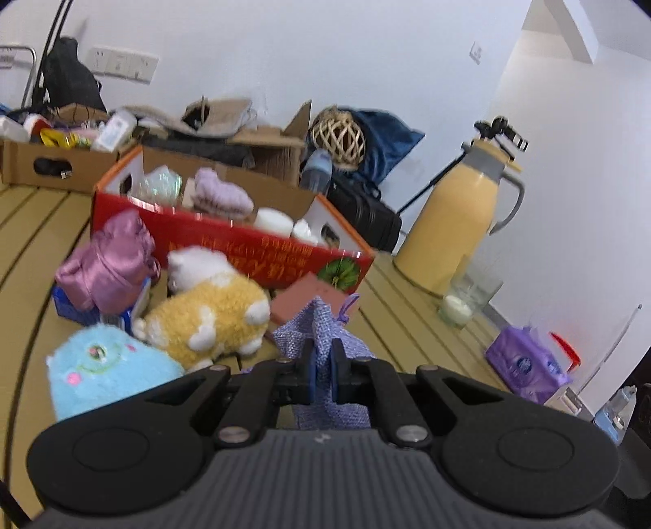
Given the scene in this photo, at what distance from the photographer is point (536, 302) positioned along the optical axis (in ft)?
5.548

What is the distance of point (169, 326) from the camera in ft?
0.585

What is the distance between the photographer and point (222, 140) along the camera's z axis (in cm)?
51.4

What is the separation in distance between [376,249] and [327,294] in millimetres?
378

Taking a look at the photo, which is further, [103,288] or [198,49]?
[198,49]

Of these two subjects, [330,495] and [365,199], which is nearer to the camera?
[330,495]

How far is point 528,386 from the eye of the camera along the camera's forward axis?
34.2cm

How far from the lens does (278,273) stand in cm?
34.1

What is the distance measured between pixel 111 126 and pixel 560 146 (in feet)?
7.449

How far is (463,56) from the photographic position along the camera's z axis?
1013 millimetres

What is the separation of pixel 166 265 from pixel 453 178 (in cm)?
49.6

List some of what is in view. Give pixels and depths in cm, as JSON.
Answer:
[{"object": "wicker ball", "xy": [339, 138], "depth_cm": 90.3}, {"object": "pink satin pouch", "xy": [109, 261], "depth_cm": 16.2}, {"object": "light blue plush", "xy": [105, 366], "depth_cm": 13.0}, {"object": "purple tissue pack", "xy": [529, 366], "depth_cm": 34.9}, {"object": "red cardboard box", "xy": [260, 248], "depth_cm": 31.3}]

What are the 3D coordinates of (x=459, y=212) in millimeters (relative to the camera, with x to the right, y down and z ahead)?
(244, -107, 503)

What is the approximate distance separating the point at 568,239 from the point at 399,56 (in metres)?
1.486

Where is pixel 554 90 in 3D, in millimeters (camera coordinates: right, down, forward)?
(1564, -1228, 1329)

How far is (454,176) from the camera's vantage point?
0.514 meters

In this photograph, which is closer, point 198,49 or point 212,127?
point 212,127

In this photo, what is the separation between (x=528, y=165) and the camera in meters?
1.719
